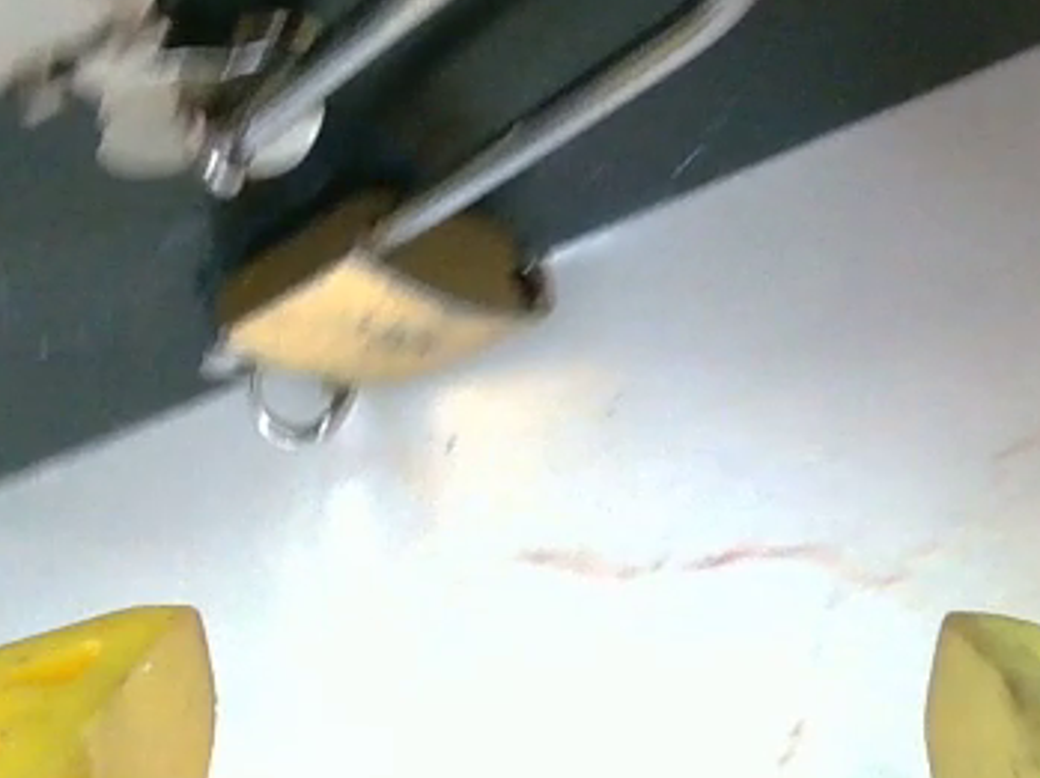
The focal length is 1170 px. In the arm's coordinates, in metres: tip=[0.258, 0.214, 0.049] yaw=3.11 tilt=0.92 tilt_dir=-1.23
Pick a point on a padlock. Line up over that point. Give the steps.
Padlock: at (397, 287)
Going straight down, the gripper lands at: (717, 679)
Gap right in the picture ≈ -0.024 m
Gap up in the picture ≈ 0.038 m
Picture right, in the arm's axes = (cos(yaw), sin(yaw)) = (cos(3.11), sin(3.11)) = (-1.000, 0.032)
Picture up, in the arm's axes = (-sin(yaw), cos(yaw)) = (-0.032, -1.000)
Move = gap right * picture right + gap up * picture up = -0.024 * (-1.000, 0.032) + 0.038 * (-0.032, -1.000) = (0.023, -0.039) m
Goal = tip + move = (0.258, 0.214) + (0.023, -0.039) = (0.281, 0.175) m
Distance to move = sqrt(0.023^2 + (-0.039)^2) = 0.045 m
Lined up before moving (within 0.02 m)? 0.045 >= 0.02, so no
